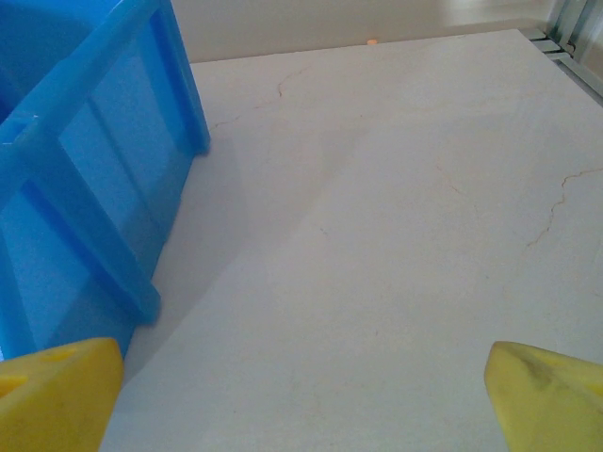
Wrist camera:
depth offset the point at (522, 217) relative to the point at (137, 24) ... 4 centimeters
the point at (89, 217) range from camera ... 14 centimeters
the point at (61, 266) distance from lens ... 13 centimeters
